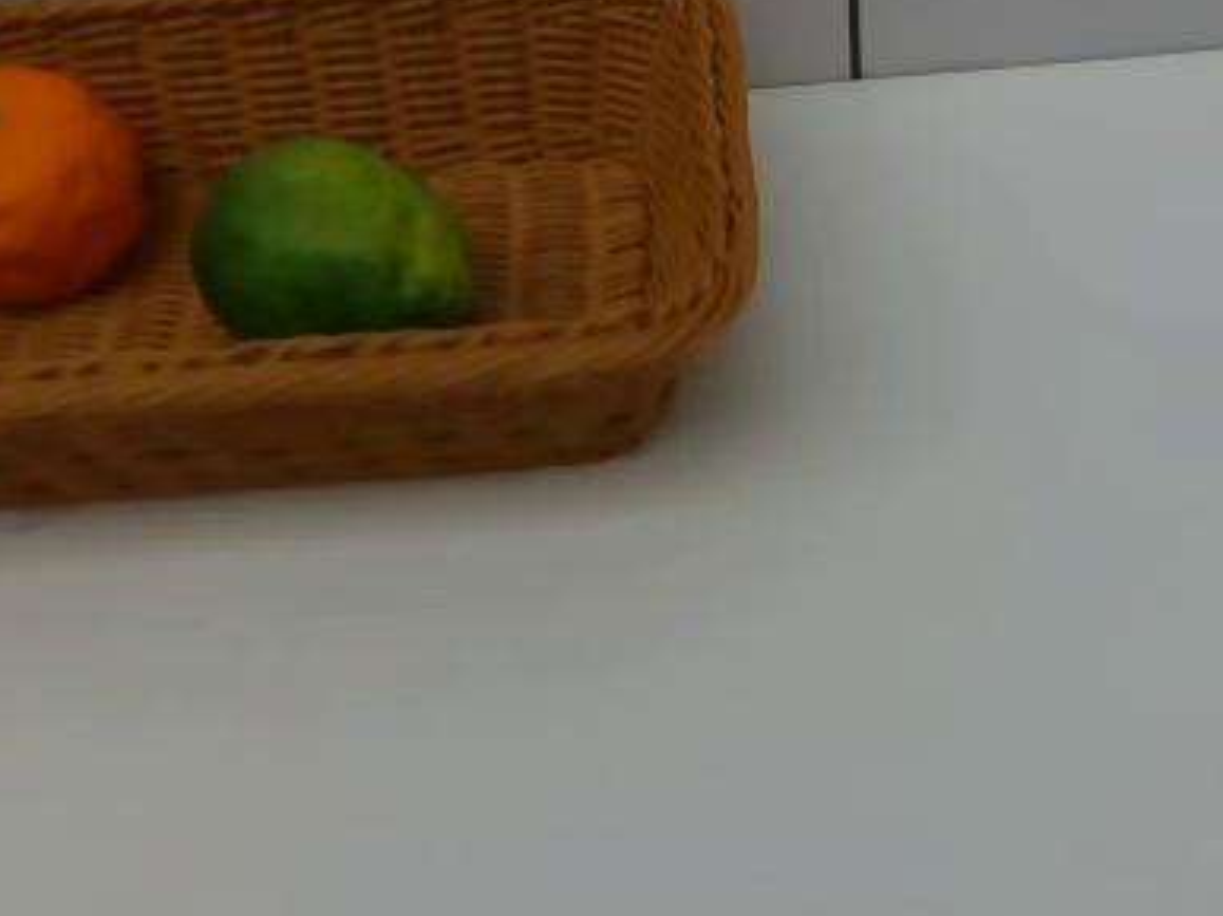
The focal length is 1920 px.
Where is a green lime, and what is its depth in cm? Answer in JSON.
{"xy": [324, 236], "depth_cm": 54.8}
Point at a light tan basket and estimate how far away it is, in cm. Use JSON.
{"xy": [685, 175], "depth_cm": 60.0}
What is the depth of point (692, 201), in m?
0.588
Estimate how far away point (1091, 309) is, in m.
0.608
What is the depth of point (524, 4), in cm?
64.1
